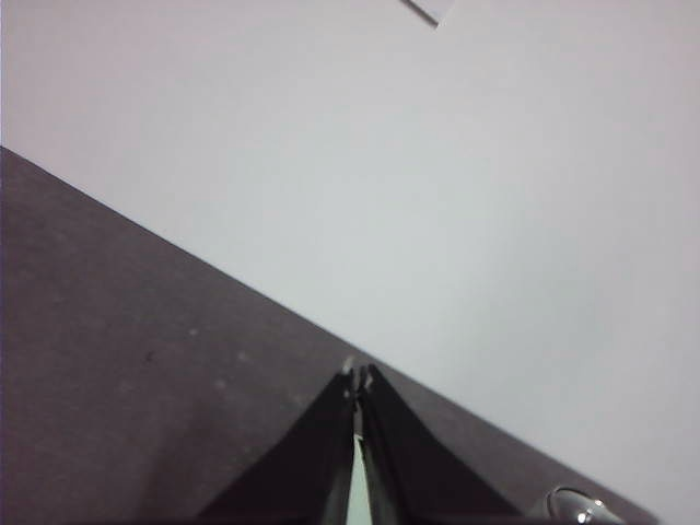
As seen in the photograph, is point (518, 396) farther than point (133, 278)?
Yes

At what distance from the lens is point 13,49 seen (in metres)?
0.64

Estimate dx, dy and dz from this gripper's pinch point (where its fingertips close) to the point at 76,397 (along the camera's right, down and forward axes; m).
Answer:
(-0.227, 0.079, 0.278)

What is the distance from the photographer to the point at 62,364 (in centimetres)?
42.1

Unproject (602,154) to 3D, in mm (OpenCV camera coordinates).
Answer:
(375, -167, 769)

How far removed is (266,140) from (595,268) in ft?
1.87

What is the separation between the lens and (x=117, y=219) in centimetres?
70.2

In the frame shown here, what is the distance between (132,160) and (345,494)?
700mm

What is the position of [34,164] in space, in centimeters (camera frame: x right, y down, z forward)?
(-44.5, -13.5, 68.7)

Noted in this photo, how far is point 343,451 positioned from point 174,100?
684mm

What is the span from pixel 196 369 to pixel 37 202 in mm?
298

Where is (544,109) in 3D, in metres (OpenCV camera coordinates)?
(0.275, -0.227, 0.739)

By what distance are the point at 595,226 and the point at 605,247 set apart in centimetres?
4.3

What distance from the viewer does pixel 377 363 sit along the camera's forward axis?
32.70 inches

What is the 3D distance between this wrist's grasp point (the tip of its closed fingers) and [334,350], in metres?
0.65

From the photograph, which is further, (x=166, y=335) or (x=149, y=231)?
(x=149, y=231)

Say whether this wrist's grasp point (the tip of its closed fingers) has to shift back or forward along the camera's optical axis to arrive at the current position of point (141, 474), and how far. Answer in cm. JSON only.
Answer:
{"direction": "forward", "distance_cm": 25.6}

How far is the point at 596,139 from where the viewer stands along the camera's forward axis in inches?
29.93

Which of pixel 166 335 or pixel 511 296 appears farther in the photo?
pixel 511 296

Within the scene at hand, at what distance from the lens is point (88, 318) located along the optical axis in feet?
1.60

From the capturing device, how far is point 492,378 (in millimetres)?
886

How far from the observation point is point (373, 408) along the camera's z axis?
0.10m

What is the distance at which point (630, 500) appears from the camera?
39.48 inches

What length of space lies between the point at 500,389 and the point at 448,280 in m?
0.24

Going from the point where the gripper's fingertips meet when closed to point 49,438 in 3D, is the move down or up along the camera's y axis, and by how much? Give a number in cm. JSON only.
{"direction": "down", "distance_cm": 9.6}

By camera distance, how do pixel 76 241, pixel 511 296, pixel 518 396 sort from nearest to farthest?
pixel 76 241, pixel 511 296, pixel 518 396

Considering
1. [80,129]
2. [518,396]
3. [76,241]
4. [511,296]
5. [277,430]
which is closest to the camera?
[277,430]
